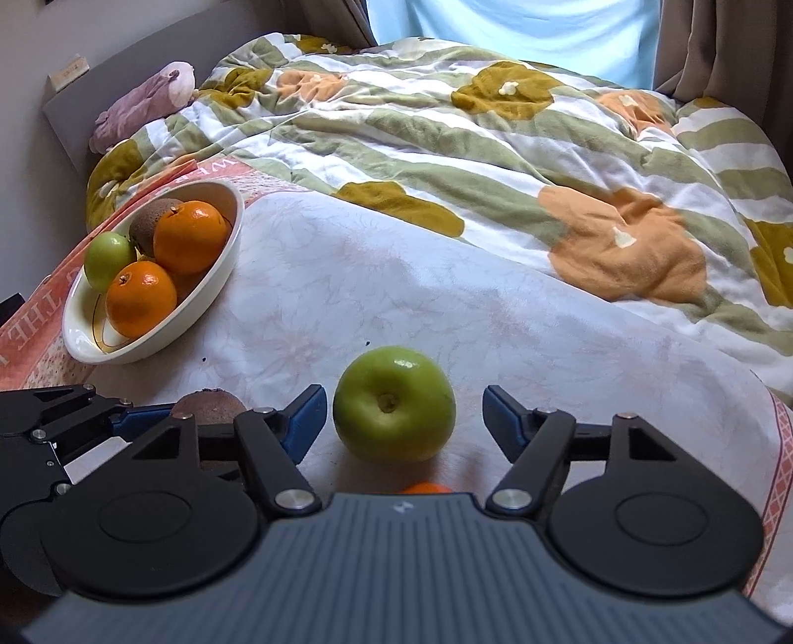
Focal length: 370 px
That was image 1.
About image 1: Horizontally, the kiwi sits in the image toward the left.
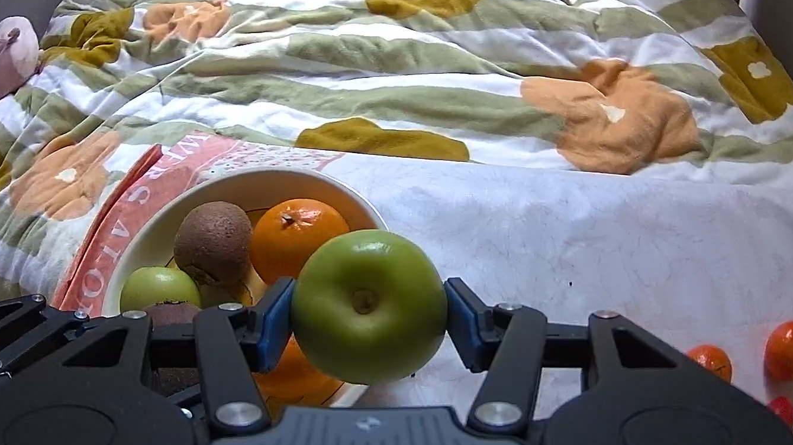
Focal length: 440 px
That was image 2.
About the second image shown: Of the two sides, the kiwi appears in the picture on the left.
